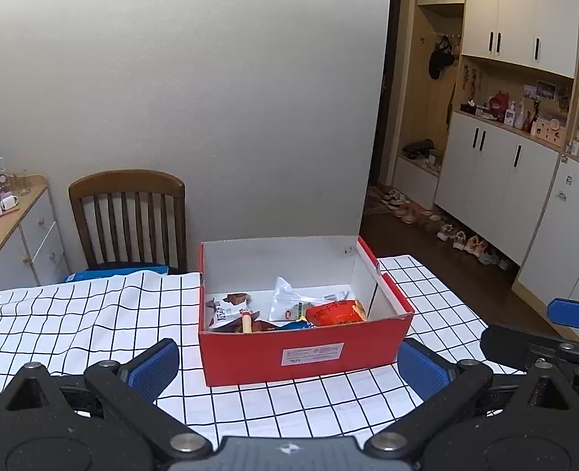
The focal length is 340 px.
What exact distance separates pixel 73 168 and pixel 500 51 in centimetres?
250.3

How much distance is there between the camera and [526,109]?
6.390 ft

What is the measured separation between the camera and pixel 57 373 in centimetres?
38.9

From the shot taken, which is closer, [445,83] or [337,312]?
[337,312]

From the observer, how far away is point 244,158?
1238mm

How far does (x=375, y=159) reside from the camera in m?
3.227

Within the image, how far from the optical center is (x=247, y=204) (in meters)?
1.328

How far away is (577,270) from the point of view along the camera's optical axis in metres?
1.426

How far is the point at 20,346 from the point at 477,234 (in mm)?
2679

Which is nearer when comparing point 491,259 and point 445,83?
point 491,259

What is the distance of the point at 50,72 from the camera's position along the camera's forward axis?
0.843 m

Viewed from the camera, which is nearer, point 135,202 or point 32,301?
point 32,301

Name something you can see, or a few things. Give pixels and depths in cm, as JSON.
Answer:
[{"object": "tabletop", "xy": [64, 321], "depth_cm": 48.6}, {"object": "red box", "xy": [302, 357], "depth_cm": 41.8}, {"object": "snacks", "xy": [288, 309], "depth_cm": 53.9}]

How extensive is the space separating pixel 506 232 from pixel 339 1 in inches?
70.26

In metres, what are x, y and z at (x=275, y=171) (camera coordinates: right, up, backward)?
(-0.052, 0.246, -1.303)

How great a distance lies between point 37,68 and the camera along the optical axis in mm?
816

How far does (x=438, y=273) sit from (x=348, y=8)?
169.2cm

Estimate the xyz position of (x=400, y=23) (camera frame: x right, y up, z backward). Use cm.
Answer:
(100.6, 196.6, -259.4)
